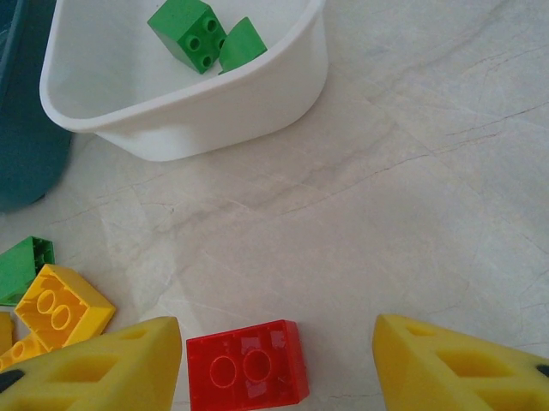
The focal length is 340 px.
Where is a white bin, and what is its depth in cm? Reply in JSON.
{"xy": [113, 85], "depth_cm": 23.6}
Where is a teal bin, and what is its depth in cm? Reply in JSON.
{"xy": [35, 145], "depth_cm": 22.3}
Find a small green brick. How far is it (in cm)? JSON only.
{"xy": [187, 26], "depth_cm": 21.1}
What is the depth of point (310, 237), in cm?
17.4
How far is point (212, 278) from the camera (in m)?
0.184
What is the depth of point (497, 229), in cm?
14.7
